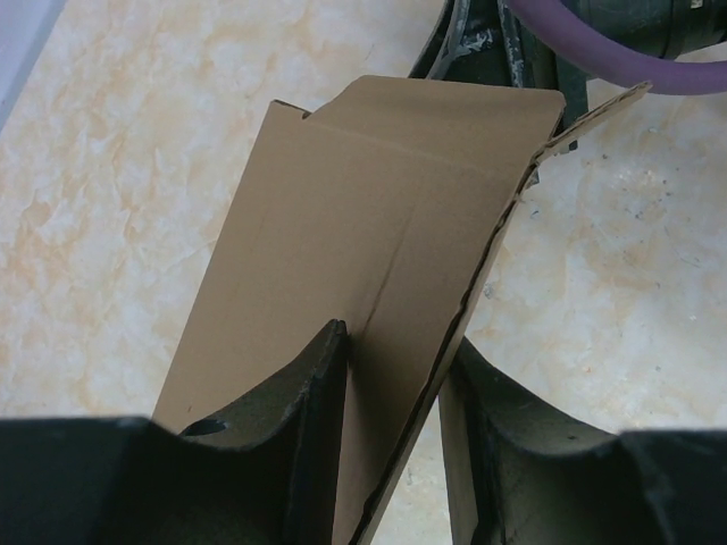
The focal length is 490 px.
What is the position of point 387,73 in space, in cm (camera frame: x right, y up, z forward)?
(1.7, 13.8, 33.8)

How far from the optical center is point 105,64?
16.65 inches

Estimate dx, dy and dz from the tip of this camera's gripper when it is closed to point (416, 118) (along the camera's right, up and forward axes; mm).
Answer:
(7, 67, 3)

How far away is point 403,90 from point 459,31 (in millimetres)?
37

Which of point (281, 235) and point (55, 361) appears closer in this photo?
point (281, 235)

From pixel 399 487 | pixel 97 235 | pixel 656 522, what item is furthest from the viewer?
pixel 97 235

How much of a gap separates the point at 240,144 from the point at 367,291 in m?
0.274

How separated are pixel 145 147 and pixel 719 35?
15.37 inches

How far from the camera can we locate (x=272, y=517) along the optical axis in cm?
5.7

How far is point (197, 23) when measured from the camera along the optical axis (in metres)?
0.391

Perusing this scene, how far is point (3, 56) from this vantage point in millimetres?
452

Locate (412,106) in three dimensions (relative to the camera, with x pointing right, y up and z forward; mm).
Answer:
(16, 53, 157)

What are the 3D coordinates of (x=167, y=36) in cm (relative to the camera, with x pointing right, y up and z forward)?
(-15.7, 18.9, 40.1)

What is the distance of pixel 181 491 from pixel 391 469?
94mm

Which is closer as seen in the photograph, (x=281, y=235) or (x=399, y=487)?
(x=281, y=235)

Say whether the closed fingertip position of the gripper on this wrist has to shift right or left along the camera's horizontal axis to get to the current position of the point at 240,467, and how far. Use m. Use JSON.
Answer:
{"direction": "left", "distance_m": 0.020}

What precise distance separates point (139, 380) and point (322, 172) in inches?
12.88

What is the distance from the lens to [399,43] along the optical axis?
0.336 metres

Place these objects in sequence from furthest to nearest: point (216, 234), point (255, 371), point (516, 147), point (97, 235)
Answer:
point (97, 235), point (216, 234), point (255, 371), point (516, 147)

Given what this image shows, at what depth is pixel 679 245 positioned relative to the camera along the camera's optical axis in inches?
11.00

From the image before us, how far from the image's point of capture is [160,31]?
15.87 inches

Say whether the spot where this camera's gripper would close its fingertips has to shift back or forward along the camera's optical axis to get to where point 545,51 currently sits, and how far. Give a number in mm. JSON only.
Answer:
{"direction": "forward", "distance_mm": 26}

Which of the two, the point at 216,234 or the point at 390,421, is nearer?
the point at 390,421

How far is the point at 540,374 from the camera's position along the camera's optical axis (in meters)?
0.308

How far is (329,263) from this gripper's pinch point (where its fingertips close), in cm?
3.1

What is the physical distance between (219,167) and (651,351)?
12.96 inches

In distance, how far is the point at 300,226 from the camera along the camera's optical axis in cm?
17.0
